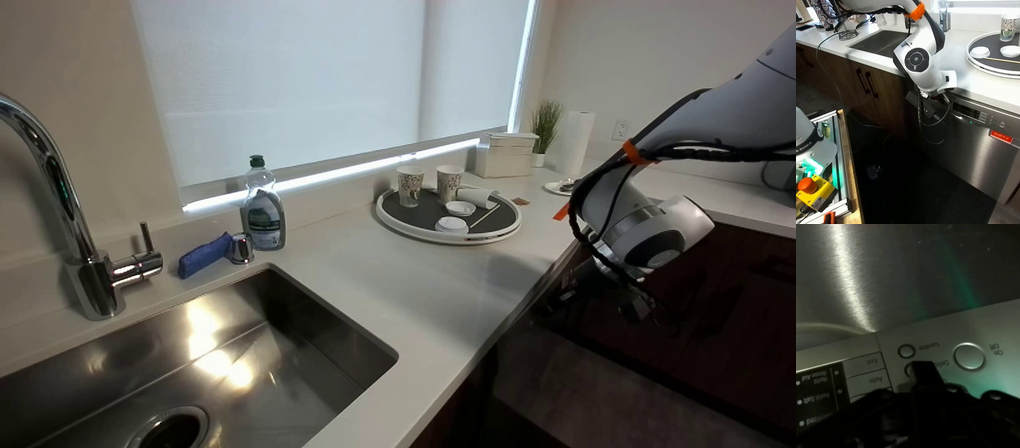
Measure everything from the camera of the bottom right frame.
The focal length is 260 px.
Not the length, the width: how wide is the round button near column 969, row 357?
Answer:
Maybe 2.2 centimeters.
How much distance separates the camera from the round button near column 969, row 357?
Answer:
Maybe 18.4 centimeters.
